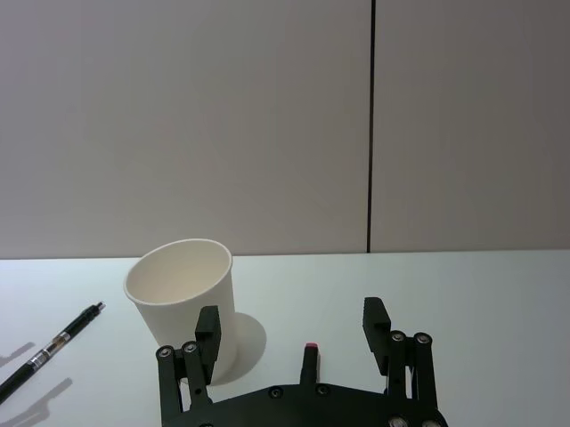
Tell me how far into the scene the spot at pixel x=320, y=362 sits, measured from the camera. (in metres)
About 0.332 metres from the camera.
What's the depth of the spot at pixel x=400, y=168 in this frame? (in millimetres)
Depth: 409 millimetres.
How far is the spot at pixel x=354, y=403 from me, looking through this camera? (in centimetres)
Close to 10.5 centimetres.
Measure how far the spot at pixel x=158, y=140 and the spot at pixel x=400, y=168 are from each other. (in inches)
It comes to 11.3 inches.
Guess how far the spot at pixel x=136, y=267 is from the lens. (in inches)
12.0 inches, roughly.
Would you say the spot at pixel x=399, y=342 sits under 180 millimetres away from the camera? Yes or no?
Yes.
